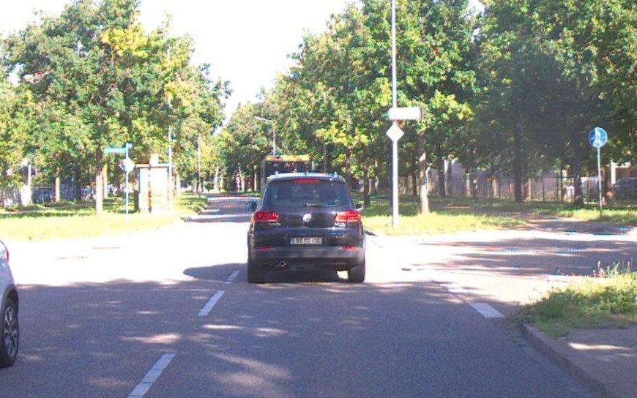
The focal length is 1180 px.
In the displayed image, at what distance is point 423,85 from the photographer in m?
43.9

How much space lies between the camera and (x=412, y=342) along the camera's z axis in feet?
38.1

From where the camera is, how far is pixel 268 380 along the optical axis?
953 centimetres

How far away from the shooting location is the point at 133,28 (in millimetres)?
48058

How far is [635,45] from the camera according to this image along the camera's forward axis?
36988mm

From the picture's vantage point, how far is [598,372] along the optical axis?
937 centimetres

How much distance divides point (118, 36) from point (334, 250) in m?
31.6

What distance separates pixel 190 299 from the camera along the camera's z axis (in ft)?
52.3

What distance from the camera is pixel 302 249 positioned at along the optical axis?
56.7 feet

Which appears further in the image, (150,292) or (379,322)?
(150,292)

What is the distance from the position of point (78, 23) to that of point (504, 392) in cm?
4203

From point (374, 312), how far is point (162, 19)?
35544 mm

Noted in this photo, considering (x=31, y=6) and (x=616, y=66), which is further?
(x=31, y=6)

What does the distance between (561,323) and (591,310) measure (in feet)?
2.47

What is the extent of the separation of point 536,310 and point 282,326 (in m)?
2.92

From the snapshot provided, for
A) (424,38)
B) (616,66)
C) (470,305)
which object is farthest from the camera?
(424,38)

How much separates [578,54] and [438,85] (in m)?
8.18

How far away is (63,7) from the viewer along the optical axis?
49900 millimetres

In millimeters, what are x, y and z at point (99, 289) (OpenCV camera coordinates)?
(-3366, 1334, 18360)

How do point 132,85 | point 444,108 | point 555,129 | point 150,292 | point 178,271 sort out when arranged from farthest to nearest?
point 555,129
point 132,85
point 444,108
point 178,271
point 150,292

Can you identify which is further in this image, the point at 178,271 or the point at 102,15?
the point at 102,15

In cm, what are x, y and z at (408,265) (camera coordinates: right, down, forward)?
(168, 119, 2207)

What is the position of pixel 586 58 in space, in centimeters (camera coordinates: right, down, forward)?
(868, -433, 3806)
